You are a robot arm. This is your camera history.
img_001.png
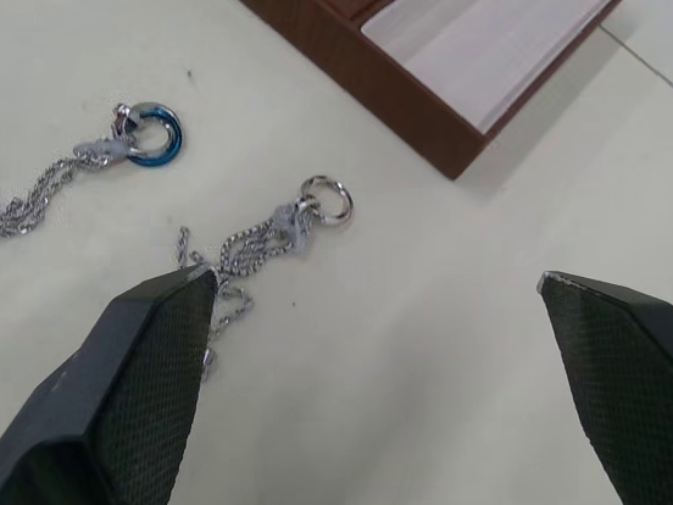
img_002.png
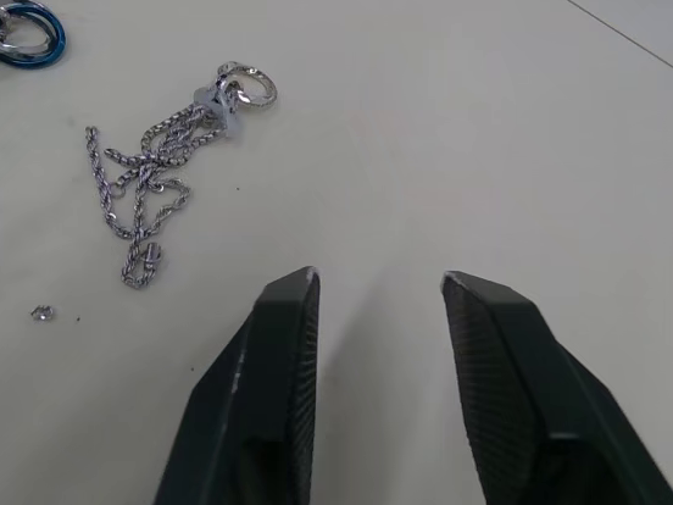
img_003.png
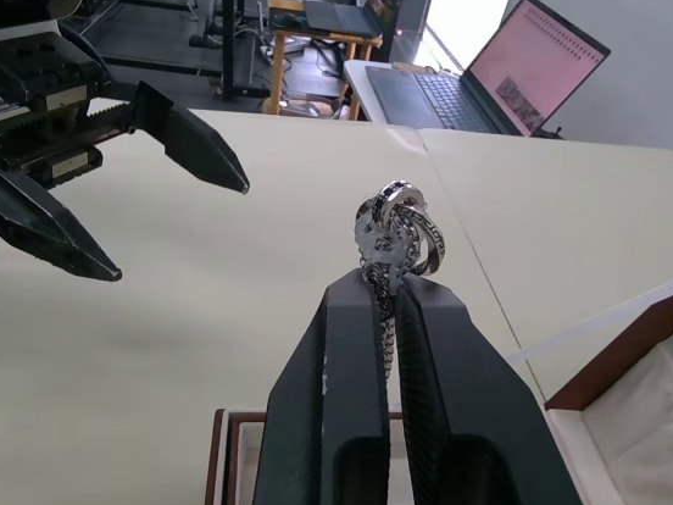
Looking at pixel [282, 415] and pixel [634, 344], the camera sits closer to pixel [282, 415].
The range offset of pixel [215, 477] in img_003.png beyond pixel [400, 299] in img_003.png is 108 mm.
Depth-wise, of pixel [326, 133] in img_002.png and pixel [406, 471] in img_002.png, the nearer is pixel [406, 471] in img_002.png.
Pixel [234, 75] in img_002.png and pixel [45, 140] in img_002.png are 60 mm apart.
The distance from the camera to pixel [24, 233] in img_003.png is 167 mm.
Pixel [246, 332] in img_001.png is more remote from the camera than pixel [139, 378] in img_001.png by 82 mm.
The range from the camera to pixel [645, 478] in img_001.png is 70 mm.
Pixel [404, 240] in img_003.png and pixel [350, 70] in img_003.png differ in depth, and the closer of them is pixel [404, 240] in img_003.png.
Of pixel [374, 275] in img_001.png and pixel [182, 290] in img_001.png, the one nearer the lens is pixel [182, 290] in img_001.png.
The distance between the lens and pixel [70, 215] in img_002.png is 120 mm.
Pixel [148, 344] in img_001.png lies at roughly 68 mm from the camera.
